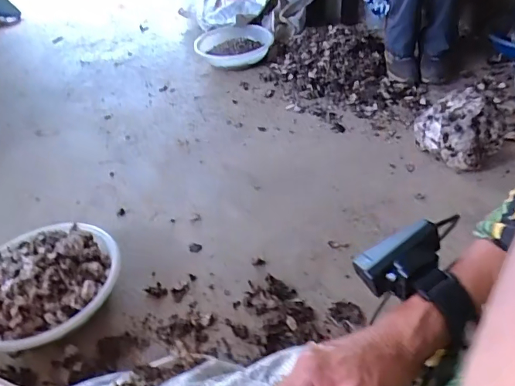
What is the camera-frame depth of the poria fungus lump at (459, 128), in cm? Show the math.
Edge pixels: (492, 97), (434, 156)
Physical size parallel to the image plane ≈ 21.5 cm
Size in pixels = √((492 − 434)² + (156 − 97)²) = 83 px
Focal length ≈ 440 px
Depth = focal length × physical size / size in pixels = 440 × 21.5 / 83 = 114.0 cm
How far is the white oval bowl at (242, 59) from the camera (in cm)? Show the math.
Edge pixels: (193, 45), (273, 42)
Physical size parallel to the image plane ≈ 31.9 cm
Size in pixels = √((273 − 193)² + (45 − 42)²) = 80 px
Depth = focal length × physical size / size in pixels = 440 × 31.9 / 80 = 175.4 cm
